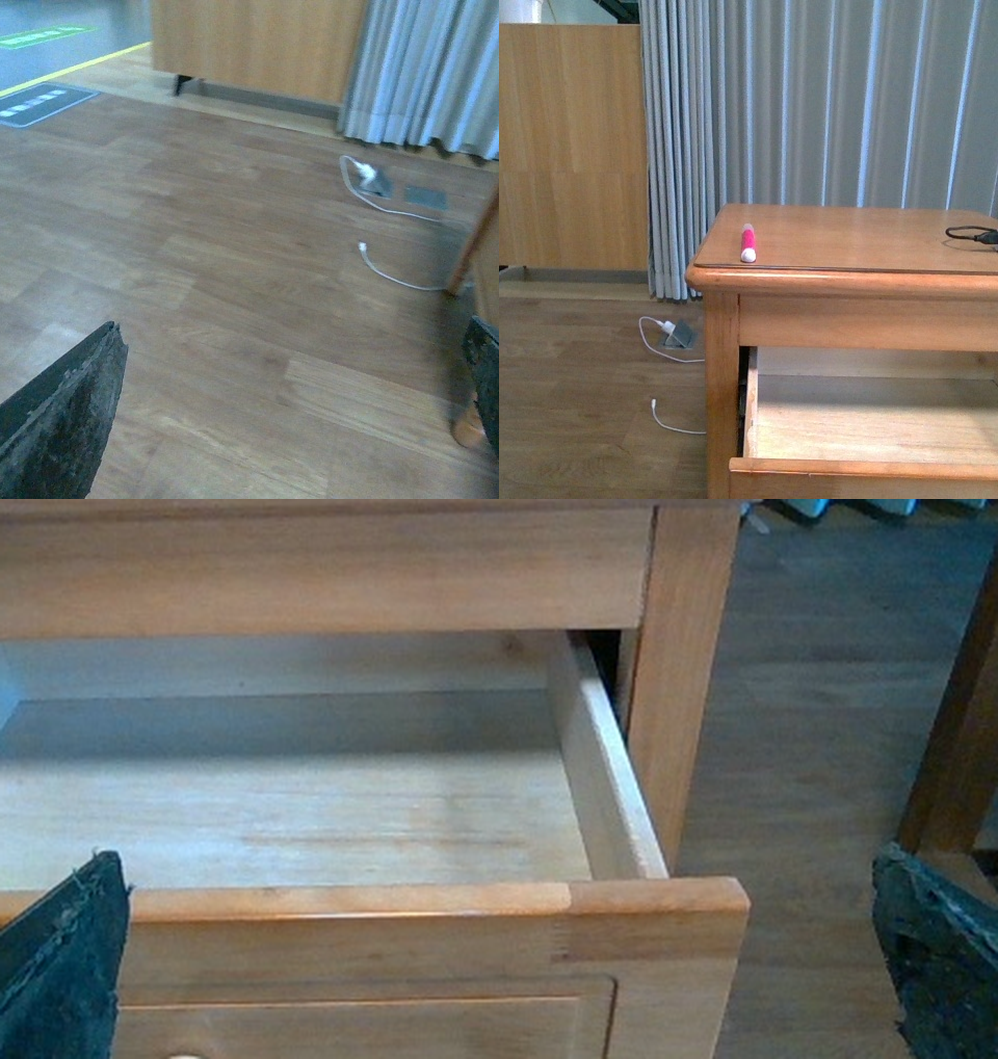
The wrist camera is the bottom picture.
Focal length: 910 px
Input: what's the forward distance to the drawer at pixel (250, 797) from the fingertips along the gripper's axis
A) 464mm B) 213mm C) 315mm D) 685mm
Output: C) 315mm
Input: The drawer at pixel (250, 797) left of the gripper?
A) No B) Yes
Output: B) Yes
